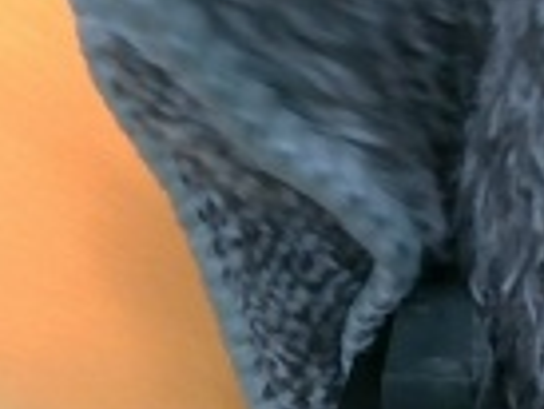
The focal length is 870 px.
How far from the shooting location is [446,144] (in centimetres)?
8.8

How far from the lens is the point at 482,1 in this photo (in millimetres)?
84

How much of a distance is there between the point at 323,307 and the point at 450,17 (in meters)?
0.03

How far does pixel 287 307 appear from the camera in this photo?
0.10 meters

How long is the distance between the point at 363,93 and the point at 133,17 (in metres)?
0.02

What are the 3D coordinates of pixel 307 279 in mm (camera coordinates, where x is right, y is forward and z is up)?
(4, 94, -8)

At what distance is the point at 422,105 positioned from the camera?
8.7cm

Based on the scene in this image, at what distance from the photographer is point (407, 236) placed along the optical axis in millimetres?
87

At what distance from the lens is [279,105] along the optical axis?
8.6cm

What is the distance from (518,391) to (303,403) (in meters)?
0.03

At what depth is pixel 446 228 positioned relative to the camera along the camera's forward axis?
88 millimetres

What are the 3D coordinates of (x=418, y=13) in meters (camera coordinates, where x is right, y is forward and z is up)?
(0.014, 0.085, 0.019)

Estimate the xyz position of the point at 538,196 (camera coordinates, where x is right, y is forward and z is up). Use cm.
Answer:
(2.4, 7.7, 0.1)

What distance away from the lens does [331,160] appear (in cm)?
8.6

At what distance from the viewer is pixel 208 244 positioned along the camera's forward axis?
0.10 m
